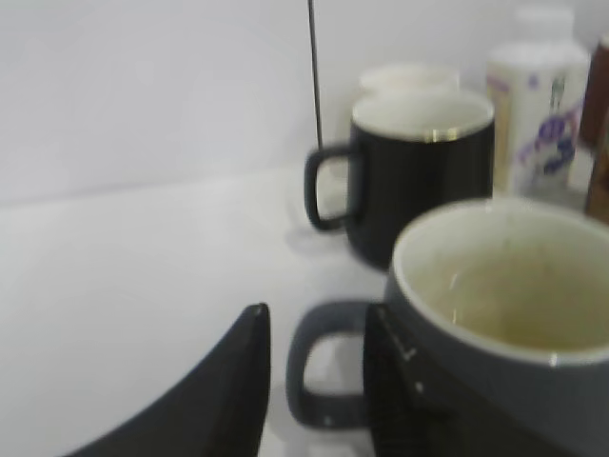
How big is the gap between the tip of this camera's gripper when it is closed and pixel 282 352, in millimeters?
120

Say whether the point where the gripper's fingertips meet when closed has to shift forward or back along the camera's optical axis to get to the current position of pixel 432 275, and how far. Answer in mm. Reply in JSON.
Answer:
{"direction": "forward", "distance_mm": 58}

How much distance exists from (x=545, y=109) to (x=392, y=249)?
157 mm

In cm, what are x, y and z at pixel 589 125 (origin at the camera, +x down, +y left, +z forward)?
(-7.6, -24.8, 41.2)

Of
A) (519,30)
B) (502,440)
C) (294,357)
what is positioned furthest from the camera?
(519,30)

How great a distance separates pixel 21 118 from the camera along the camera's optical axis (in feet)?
1.220

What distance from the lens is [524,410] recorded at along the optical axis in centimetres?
12.2

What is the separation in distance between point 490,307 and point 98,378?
18.4cm

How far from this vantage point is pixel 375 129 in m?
0.256

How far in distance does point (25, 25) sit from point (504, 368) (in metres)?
0.381

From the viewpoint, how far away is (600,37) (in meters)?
0.439

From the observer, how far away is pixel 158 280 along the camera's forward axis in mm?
293

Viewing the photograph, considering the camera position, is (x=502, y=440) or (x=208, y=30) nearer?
(x=502, y=440)

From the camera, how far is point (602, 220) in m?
0.289

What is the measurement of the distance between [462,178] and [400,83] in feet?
0.444

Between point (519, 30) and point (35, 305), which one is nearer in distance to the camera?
point (35, 305)

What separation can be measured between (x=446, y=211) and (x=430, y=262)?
2.0 cm

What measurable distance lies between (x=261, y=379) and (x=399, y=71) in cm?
30.9

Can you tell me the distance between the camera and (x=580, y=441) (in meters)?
0.125

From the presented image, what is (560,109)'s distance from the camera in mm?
325

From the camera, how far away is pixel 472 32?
41.2cm

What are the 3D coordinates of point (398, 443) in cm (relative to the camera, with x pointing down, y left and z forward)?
(4.0, -1.6, 8.2)

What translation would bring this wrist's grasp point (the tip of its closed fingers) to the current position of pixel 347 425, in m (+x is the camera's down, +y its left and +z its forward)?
(0.044, -0.013, 0.056)

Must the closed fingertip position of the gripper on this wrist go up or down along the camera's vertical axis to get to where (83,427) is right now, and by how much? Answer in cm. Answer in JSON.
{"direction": "down", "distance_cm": 5.8}

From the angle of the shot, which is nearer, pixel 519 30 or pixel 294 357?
pixel 294 357

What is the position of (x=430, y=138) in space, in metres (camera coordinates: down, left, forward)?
(-0.038, -0.065, 0.241)

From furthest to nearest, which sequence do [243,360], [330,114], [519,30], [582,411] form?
[330,114]
[519,30]
[582,411]
[243,360]
